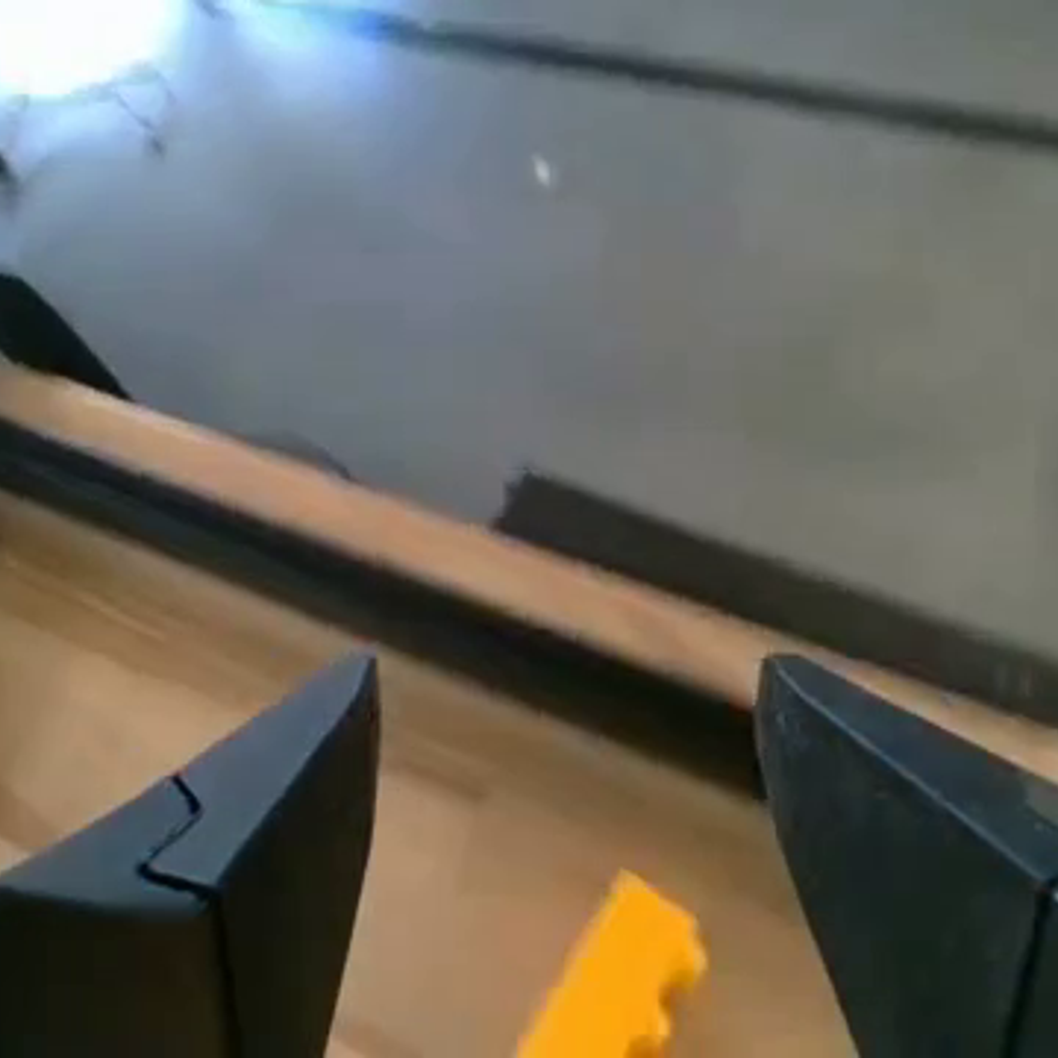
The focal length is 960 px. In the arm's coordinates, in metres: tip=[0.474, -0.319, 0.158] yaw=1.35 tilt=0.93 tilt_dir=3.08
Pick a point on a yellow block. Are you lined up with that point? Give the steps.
Yellow block: at (618, 971)
Spot straight below the gripper: (644, 898)
Gap right in the image: about -0.007 m
Gap up in the image: about -0.015 m
Image right, in the arm's axes = (cos(yaw), sin(yaw)) = (cos(1.35), sin(1.35)) = (0.219, 0.976)
Image up, in the arm's axes = (-sin(yaw), cos(yaw)) = (-0.976, 0.219)
Move = gap right * image right + gap up * image up = -0.007 * (0.219, 0.976) + (-0.015) * (-0.976, 0.219) = (0.013, -0.010) m
Goal = tip + move = (0.474, -0.319) + (0.013, -0.010) = (0.487, -0.329) m
Distance to move = sqrt(0.013^2 + (-0.010)^2) = 0.016 m
Lined up (within 0.02 m)? 0.016 < 0.02, so yes
